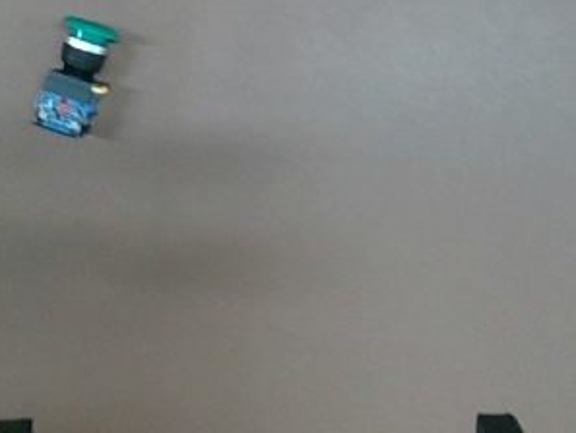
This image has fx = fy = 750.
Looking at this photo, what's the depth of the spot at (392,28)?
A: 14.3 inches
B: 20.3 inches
B

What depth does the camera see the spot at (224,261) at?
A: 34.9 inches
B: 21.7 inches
B

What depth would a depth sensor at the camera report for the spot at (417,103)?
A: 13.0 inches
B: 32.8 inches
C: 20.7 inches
C

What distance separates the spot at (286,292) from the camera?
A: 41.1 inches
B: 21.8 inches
B

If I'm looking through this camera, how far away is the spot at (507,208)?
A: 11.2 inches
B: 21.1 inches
B

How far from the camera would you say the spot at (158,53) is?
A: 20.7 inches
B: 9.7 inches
A

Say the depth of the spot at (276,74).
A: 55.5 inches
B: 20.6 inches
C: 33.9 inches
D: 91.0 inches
B

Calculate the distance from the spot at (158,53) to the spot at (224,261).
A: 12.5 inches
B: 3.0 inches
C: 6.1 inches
C

